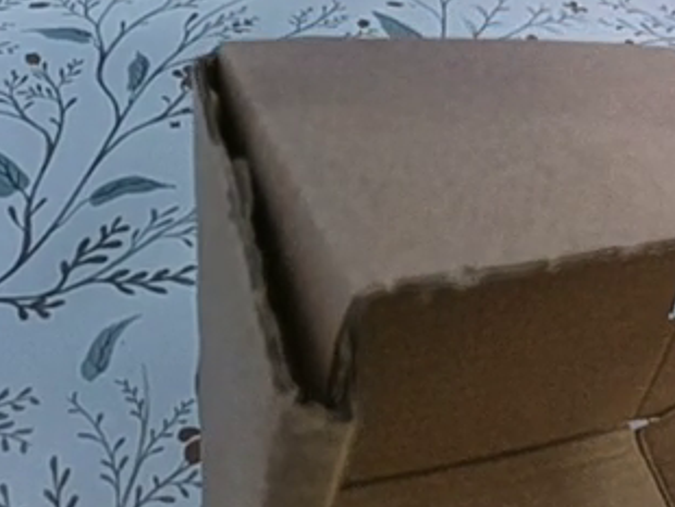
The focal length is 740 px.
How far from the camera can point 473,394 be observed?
15.5 centimetres

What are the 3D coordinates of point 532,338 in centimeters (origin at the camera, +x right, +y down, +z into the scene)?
(4.1, 1.8, 15.1)

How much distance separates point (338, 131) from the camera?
0.068m

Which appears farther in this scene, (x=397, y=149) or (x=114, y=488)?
(x=114, y=488)

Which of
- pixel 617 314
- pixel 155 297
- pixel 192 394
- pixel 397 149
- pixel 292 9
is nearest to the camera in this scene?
pixel 397 149

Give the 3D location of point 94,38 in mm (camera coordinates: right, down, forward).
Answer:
(-104, -93, 298)

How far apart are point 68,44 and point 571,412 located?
24.5cm

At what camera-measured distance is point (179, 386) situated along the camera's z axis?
185 millimetres

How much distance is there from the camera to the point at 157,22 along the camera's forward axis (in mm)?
315

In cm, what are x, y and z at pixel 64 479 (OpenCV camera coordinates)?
(-6.3, 5.4, 16.1)

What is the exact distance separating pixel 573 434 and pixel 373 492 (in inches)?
2.08

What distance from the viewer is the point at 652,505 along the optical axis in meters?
0.163

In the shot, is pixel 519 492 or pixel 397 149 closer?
pixel 397 149

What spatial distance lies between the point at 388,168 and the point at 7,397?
0.148 m

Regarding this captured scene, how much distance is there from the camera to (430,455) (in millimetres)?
163

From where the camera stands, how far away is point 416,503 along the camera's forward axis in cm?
15.8

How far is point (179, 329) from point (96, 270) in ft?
0.108

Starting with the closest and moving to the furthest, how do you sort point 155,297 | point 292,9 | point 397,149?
1. point 397,149
2. point 155,297
3. point 292,9

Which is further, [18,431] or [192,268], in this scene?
[192,268]

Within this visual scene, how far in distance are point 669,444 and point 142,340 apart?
0.462 feet

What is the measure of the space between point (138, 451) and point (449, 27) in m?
0.259

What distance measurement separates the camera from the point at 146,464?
0.168 meters

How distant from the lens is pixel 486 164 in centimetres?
6.5
